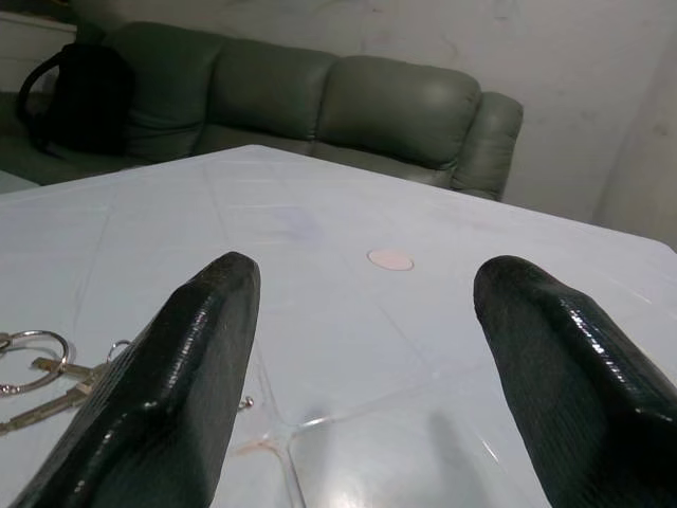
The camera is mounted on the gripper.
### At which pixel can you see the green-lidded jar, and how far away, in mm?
Green-lidded jar not found

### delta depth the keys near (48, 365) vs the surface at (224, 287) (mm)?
156 mm

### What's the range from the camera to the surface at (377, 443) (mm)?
227 mm

